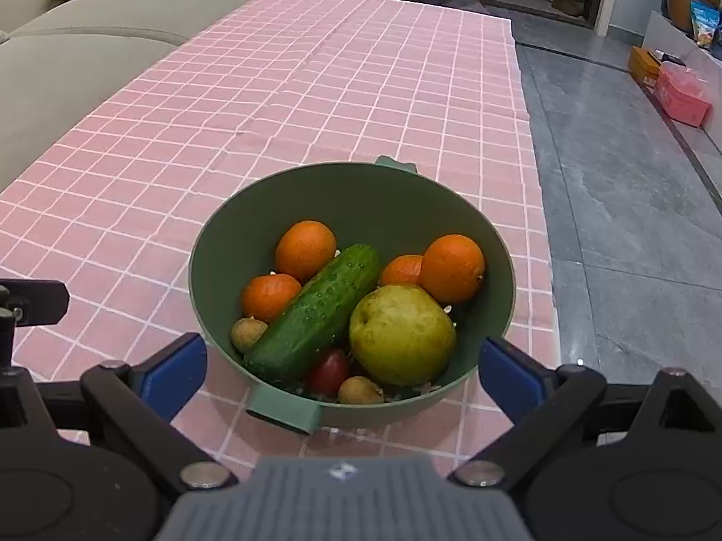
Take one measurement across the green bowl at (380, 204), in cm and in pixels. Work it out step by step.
True span ≈ 18.7 cm
Opposite edges: (227, 359), (482, 214)
Apparent span = √((482 − 227)² + (359 − 214)²) = 293 px
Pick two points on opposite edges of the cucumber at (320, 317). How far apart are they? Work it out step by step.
True span ≈ 3.6 cm
Opposite edges: (296, 296), (341, 335)
Apparent span = √((341 − 296)² + (335 − 296)²) = 60 px
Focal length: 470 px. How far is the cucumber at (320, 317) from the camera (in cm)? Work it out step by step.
Depth = focal length × true span / apparent span = 470 × 3.6 / 60 = 28.2 cm
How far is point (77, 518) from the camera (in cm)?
4.2
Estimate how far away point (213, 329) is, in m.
0.254
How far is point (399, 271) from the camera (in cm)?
31.2
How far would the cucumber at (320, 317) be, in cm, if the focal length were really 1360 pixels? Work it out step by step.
Depth = focal length × true span / apparent span = 1360 × 3.6 / 60 = 81.6 cm
